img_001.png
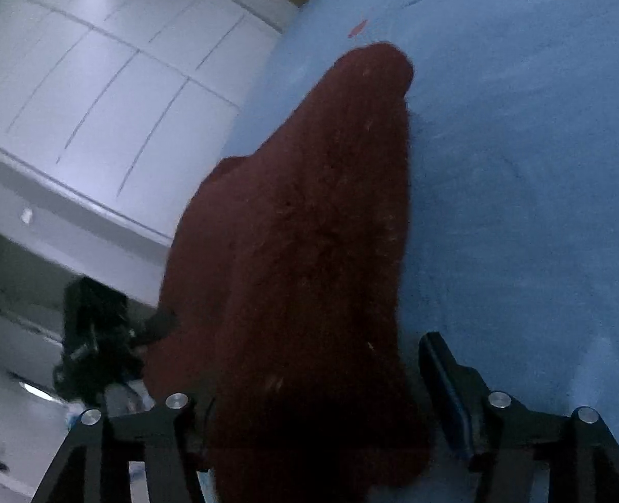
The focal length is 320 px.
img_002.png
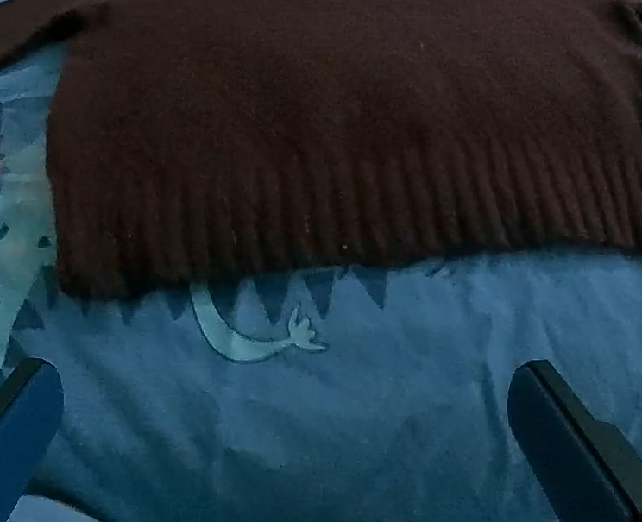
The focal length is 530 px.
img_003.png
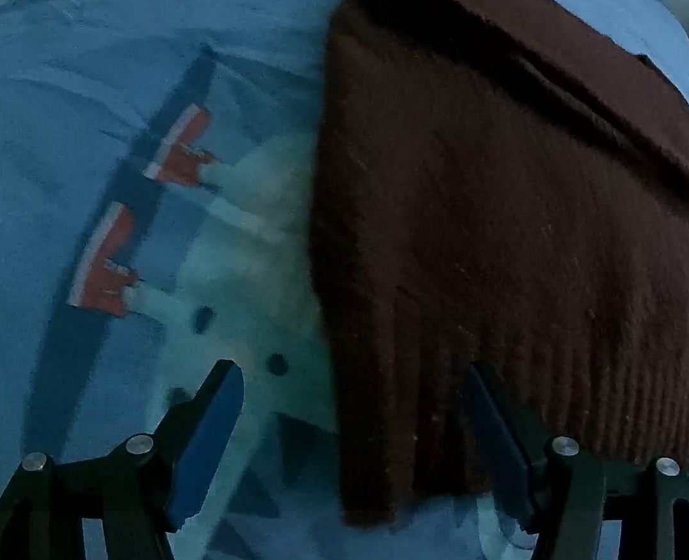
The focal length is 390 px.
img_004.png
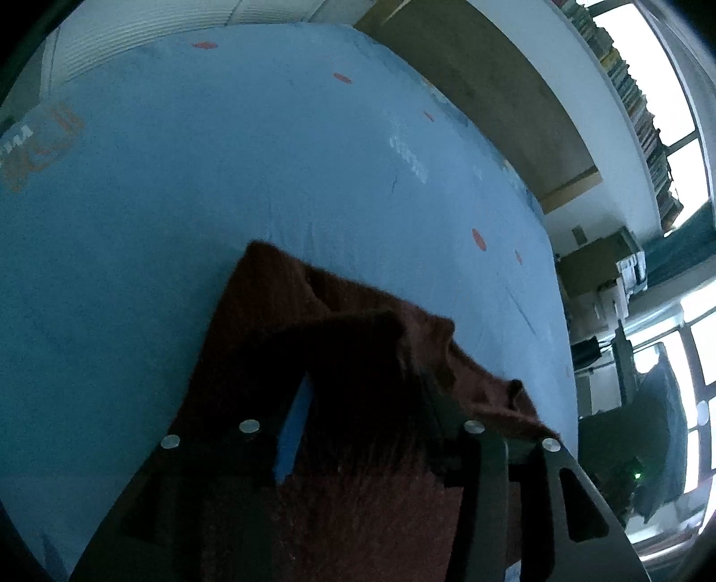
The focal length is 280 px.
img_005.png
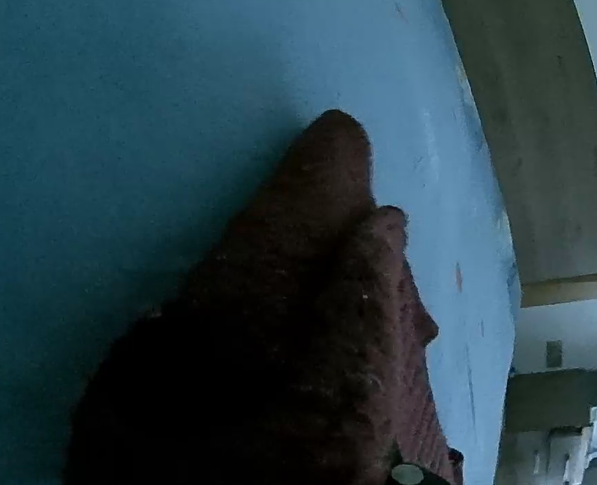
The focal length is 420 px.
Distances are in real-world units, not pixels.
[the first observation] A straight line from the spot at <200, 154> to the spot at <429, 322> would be 1243 mm long.
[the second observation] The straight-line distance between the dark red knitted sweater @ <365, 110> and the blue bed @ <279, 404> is 179 mm.
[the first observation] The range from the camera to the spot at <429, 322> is 112 mm.
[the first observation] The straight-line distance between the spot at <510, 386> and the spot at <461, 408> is 26 mm.
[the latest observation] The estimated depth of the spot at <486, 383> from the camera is 790 mm.
